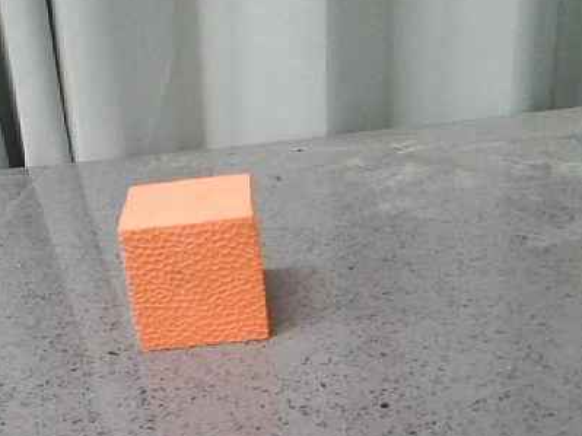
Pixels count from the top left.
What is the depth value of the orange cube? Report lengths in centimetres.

29.8

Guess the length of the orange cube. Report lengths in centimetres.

8.2

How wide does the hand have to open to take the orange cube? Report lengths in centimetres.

5.8

